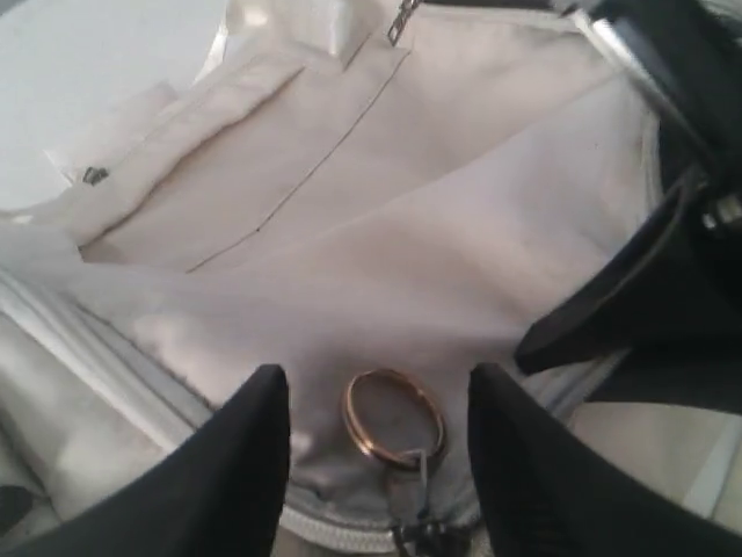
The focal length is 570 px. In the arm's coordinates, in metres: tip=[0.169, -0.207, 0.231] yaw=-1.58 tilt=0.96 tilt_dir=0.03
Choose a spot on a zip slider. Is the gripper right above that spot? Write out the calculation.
Zip slider: at (392, 37)
Where the gripper would land: (391, 526)
Gap right in the picture ≈ 0.008 m
Gap up in the picture ≈ 0.313 m
Picture right, in the arm's axes = (cos(yaw), sin(yaw)) = (cos(-1.58), sin(-1.58)) = (-0.009, -1.000)
Picture up, in the arm's axes = (-sin(yaw), cos(yaw)) = (1.000, -0.009)
Move = gap right * picture right + gap up * picture up = 0.008 * (-0.009, -1.000) + 0.313 * (1.000, -0.009) = (0.313, -0.011) m
New position = tip + move = (0.169, -0.207) + (0.313, -0.011) = (0.482, -0.218) m
Distance to move = sqrt(0.313^2 + (-0.011)^2) = 0.313 m
Lined up (within 0.02 m)? 0.313 >= 0.02, so no
